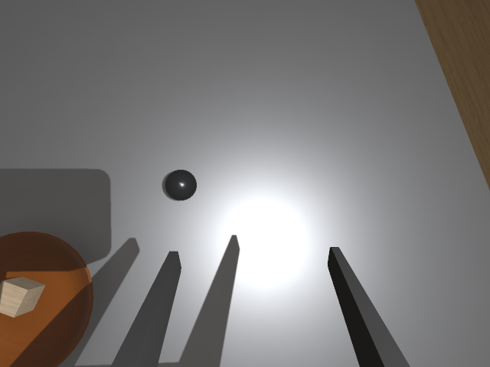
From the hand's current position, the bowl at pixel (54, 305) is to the left.
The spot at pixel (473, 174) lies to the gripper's right.
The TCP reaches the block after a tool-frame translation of 25.1 centimeters left, 14.4 centimeters down and 8.8 centimeters forward.
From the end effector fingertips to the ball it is 20.0 centimeters.
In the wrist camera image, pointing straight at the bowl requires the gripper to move down.
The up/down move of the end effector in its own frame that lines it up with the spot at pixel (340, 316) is 21.2 centimeters down.
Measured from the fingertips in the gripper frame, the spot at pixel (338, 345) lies 11.3 centimeters right, 23.7 centimeters down and 9.1 centimeters forward.
